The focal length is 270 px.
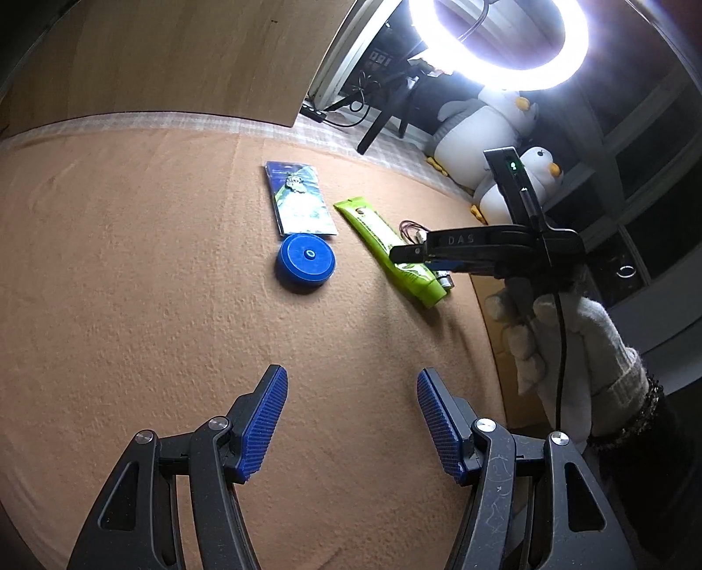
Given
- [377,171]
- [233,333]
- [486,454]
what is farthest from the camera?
[377,171]

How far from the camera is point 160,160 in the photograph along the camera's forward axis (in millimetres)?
206

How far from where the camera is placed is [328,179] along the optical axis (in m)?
0.309

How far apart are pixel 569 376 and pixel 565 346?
29mm

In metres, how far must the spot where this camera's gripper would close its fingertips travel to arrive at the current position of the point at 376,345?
0.106

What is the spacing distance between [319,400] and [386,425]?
2.42 inches

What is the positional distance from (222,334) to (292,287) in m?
0.071

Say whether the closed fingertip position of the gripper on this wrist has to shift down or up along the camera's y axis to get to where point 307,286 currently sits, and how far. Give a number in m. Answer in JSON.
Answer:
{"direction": "up", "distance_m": 0.046}

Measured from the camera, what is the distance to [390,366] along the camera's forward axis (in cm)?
23.2

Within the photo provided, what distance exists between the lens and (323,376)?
0.199 metres

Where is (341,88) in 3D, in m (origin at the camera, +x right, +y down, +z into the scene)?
(-0.022, -0.378, 0.378)

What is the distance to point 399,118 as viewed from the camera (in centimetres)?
47.2

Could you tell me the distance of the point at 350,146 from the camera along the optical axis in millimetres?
380

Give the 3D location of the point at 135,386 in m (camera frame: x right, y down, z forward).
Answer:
(-0.143, 0.057, 0.129)

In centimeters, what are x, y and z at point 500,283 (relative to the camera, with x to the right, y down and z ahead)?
(19.0, -2.0, 31.1)

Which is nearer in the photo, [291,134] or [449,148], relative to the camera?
[291,134]

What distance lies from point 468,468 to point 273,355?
156 mm

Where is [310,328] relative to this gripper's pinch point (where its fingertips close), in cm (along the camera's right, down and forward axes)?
(-3.3, -1.2, 8.2)

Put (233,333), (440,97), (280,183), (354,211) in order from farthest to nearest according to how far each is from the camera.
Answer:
1. (440,97)
2. (354,211)
3. (280,183)
4. (233,333)

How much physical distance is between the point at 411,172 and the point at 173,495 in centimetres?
50.2

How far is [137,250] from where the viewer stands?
16.5 cm

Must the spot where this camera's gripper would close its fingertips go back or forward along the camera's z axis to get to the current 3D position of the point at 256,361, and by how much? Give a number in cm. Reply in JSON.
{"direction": "forward", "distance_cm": 5.0}

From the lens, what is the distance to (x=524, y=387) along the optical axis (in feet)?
0.621

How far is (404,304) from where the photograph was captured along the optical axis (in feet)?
0.895

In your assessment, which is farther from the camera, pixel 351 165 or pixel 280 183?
pixel 351 165

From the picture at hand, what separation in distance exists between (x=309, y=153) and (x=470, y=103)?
37.5 cm

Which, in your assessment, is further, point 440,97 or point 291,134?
point 440,97
